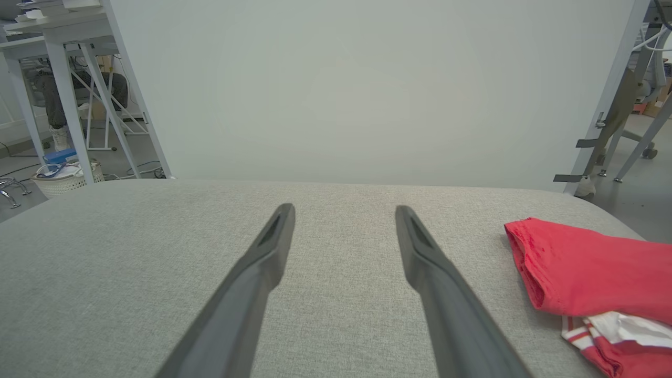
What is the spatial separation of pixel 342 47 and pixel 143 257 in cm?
54.8

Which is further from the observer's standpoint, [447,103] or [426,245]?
[447,103]

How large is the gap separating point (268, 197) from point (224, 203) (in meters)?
0.071

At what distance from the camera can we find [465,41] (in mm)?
533

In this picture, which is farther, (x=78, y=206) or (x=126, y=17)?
(x=126, y=17)

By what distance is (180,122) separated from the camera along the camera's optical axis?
757 mm

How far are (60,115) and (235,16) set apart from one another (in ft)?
7.790

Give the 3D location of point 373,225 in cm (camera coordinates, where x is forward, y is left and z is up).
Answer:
(35.2, -5.2, -5.1)

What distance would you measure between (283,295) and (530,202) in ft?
1.331

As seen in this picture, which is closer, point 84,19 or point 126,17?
point 126,17

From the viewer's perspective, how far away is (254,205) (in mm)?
414

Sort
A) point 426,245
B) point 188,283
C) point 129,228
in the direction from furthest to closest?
point 129,228 > point 188,283 > point 426,245

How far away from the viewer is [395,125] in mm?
645

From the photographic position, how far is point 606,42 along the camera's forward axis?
1.585 ft

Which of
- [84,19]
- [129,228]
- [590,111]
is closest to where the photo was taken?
[129,228]

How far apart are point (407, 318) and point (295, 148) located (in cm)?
57.6

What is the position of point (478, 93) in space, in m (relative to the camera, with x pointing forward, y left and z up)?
(0.577, -0.326, 0.215)

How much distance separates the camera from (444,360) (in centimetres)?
6.1

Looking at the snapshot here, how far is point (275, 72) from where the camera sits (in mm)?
634

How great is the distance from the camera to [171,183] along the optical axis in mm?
529

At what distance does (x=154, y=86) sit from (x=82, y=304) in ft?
2.170

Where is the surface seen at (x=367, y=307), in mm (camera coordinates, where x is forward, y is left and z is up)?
(241, -30, -112)

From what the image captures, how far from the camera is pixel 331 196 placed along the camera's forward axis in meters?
0.437
